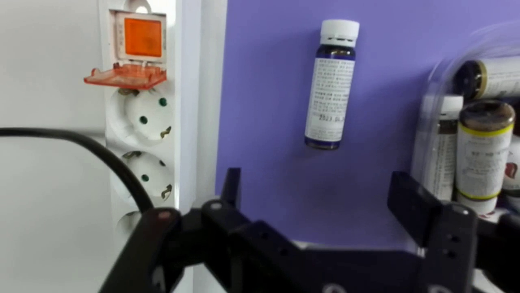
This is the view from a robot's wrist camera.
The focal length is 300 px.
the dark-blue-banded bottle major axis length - 8 cm
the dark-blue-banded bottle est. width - 2 cm
